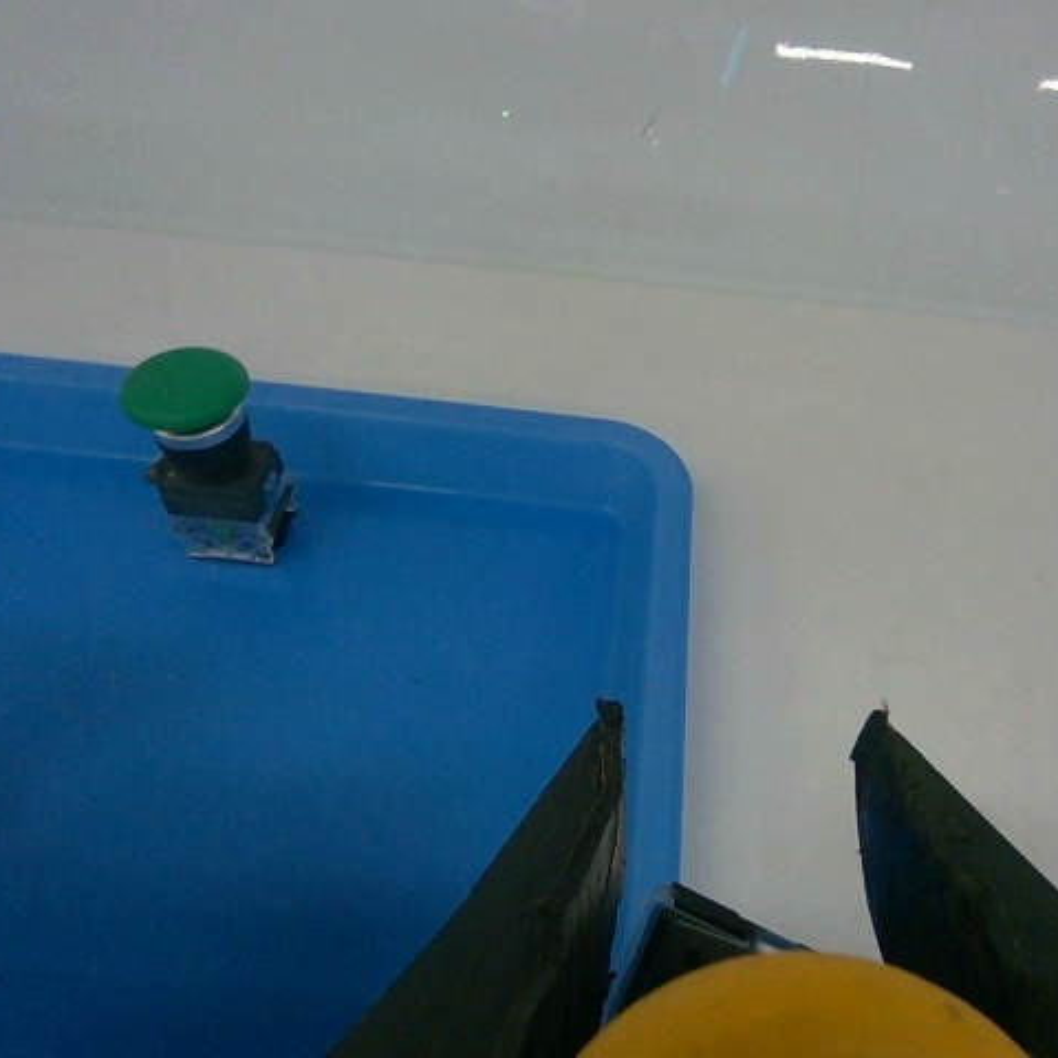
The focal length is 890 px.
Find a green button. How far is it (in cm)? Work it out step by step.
Pixel: (186, 391)
Endpoints: (122, 390), (247, 390)
Span in pixels = 247 - 122 = 125 px
True span ≈ 3.7 cm
Depth = focal length * true span / span in pixels = 890 * 3.7 / 125 = 26.3 cm
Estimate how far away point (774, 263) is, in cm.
49.3
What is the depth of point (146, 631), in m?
0.300
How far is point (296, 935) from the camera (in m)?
0.242
